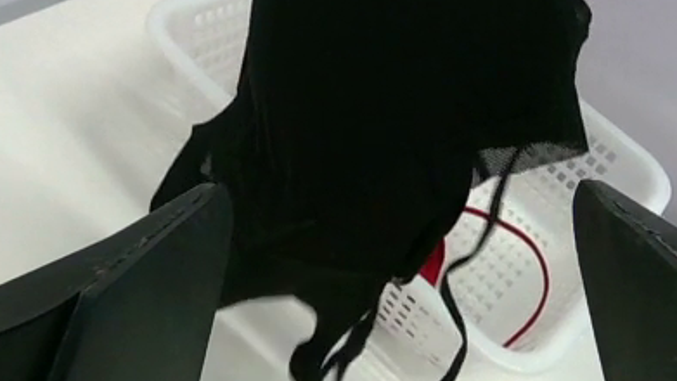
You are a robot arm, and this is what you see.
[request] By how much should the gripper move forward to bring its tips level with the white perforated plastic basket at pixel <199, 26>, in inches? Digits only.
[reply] 11.1
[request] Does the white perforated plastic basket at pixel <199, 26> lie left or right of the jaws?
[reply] left
